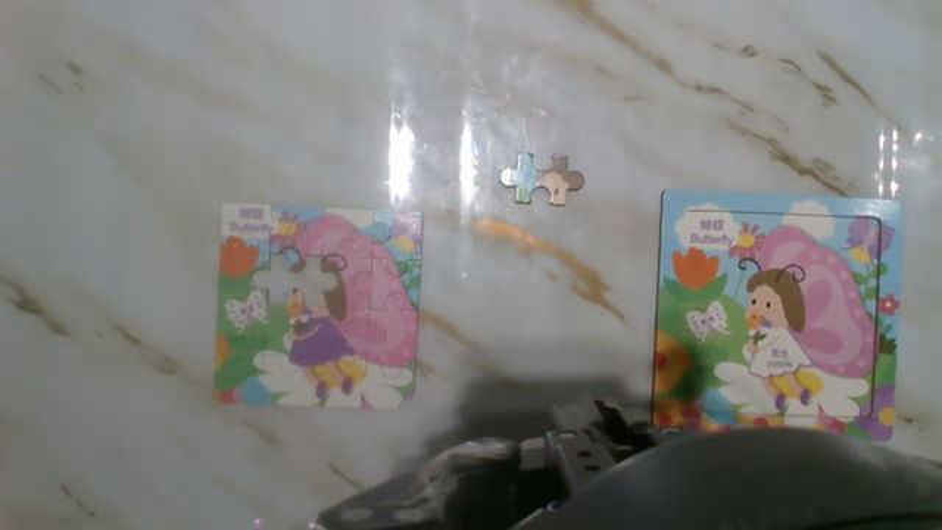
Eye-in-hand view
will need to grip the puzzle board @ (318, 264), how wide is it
11.9 cm
